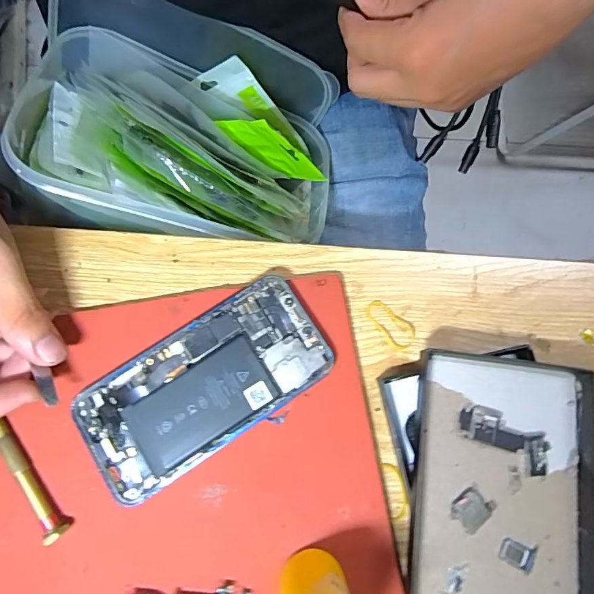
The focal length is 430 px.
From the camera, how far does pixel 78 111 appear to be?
0.31m

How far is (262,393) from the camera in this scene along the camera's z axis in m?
0.26

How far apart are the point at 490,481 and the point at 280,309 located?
0.506ft

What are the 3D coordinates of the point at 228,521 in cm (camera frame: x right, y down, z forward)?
(-3.9, 12.7, 25.6)

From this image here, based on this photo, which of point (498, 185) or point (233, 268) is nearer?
point (233, 268)

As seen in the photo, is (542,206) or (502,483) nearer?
(502,483)

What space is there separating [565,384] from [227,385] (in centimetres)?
20.1

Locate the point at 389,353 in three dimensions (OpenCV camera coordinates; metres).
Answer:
(0.059, 0.035, 0.276)

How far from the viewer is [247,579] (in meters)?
0.25

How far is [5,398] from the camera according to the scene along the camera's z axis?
222mm

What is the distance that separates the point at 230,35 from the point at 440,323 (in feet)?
1.01

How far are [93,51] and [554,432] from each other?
15.82 inches

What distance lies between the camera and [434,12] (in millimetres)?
208

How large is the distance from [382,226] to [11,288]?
0.903 ft

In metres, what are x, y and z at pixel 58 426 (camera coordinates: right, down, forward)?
(-0.144, 0.077, 0.264)

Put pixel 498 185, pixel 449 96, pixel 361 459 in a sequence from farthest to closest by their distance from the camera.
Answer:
pixel 498 185 → pixel 361 459 → pixel 449 96

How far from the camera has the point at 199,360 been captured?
0.26m

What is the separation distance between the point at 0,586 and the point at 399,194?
38.3cm

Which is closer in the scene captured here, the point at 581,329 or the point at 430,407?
the point at 430,407

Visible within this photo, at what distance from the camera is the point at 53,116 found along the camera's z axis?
28.9 cm

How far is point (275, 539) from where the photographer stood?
0.833ft

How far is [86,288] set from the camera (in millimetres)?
277

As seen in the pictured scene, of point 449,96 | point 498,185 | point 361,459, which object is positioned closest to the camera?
point 449,96
